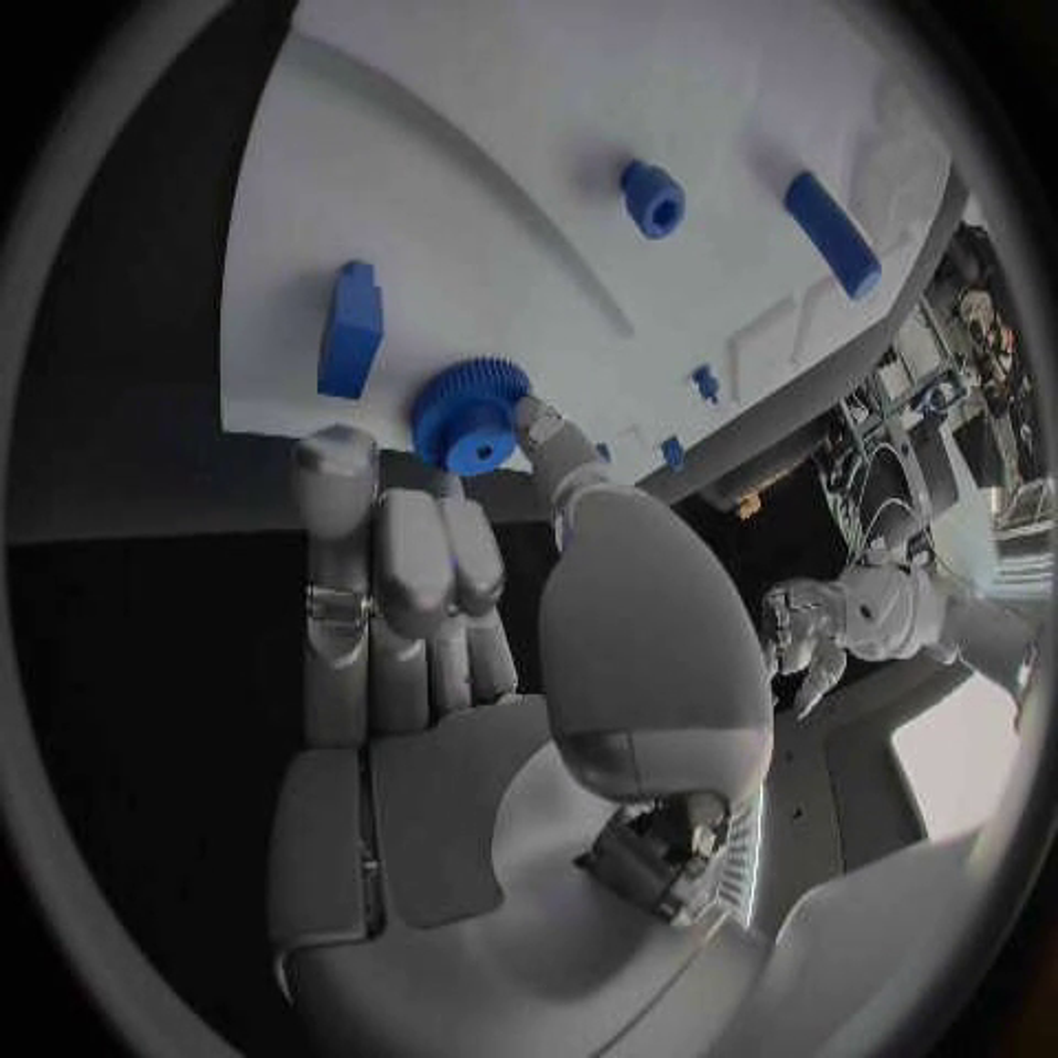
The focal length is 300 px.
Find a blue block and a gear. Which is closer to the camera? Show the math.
Blue block: at (351, 325), depth ≈ 5.4 cm
Gear: at (468, 413), depth ≈ 11.6 cm
Compare the depths: 5.4 < 11.6
Closer to the camera: blue block
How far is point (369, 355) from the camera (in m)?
0.06
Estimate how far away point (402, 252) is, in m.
0.07
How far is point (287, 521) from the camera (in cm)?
16.4
